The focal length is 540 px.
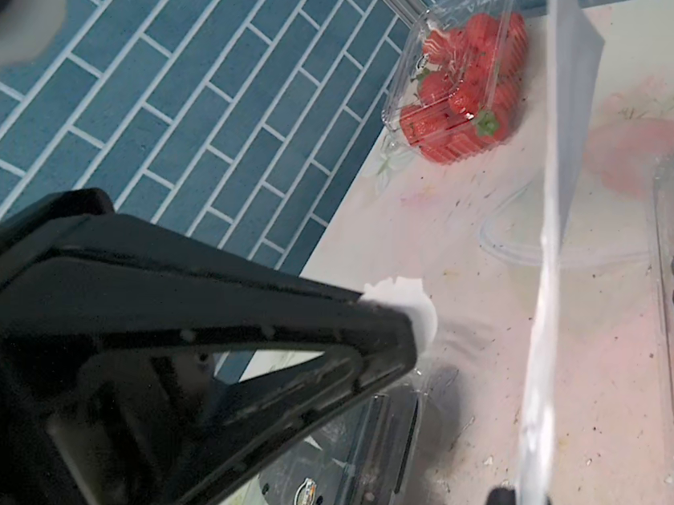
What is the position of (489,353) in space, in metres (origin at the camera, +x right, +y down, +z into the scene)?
(0.131, 0.082, 0.455)

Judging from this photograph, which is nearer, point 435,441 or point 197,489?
point 197,489

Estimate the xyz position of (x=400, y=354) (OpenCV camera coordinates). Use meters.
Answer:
(0.017, 0.024, 0.139)

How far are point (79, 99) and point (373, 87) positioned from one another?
1.199 feet

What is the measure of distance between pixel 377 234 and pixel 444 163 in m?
0.12

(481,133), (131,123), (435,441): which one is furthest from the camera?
(131,123)

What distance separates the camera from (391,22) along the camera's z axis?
2.749 feet

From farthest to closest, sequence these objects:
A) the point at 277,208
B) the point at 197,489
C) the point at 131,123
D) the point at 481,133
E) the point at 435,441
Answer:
the point at 277,208 > the point at 131,123 > the point at 481,133 > the point at 435,441 > the point at 197,489

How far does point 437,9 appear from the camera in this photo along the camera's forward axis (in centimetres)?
69.4

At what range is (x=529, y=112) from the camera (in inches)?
21.81

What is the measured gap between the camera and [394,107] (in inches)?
25.67

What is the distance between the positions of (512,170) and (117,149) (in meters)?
0.47

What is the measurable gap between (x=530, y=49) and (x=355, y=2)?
0.31m

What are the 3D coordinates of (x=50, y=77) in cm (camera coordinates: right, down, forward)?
(-29.2, -18.2, 69.4)

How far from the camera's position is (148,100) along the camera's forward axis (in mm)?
735

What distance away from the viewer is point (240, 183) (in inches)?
31.38

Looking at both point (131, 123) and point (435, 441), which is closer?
point (435, 441)

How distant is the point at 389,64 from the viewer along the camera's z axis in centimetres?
84.8

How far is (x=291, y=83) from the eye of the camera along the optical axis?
79.8cm

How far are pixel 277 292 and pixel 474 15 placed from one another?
569 millimetres

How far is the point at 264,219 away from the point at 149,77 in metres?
0.21

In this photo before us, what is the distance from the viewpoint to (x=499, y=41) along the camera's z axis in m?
0.56

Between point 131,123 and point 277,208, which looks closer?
point 131,123
